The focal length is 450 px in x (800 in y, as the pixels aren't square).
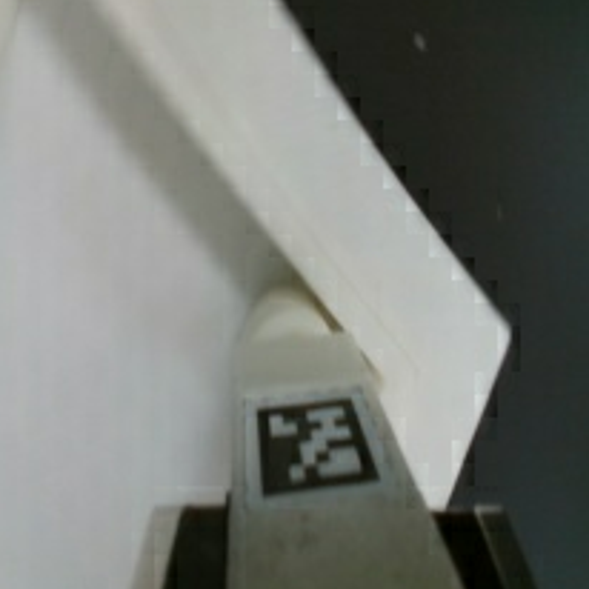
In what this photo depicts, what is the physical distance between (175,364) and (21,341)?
0.150 ft

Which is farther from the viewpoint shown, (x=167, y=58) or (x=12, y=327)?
(x=12, y=327)

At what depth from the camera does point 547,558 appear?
16.6cm

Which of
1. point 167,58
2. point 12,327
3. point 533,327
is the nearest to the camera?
point 167,58

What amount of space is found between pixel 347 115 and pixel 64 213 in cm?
8.6

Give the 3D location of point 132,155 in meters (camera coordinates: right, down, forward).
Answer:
(-0.049, -0.024, 0.137)

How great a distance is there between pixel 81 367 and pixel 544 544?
164 mm

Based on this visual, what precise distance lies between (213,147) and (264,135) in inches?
0.51

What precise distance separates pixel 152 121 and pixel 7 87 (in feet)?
0.135

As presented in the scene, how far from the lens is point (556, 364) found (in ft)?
0.525

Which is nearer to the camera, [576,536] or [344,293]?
[344,293]

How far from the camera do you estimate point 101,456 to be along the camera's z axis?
0.472 ft

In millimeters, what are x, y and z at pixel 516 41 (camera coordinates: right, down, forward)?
(73, -47, 149)

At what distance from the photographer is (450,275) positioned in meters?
0.123

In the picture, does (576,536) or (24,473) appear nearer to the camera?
(24,473)

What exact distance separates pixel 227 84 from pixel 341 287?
0.042 metres

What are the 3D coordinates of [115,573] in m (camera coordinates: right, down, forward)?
(-0.058, 0.051, 0.147)

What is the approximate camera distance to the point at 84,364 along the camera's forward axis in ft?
0.462

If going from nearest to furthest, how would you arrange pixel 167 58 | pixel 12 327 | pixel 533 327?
pixel 167 58, pixel 12 327, pixel 533 327

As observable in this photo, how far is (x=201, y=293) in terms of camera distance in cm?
14.3

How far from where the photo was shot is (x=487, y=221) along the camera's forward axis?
15.3cm

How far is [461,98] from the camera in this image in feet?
0.487

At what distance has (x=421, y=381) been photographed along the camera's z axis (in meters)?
0.125
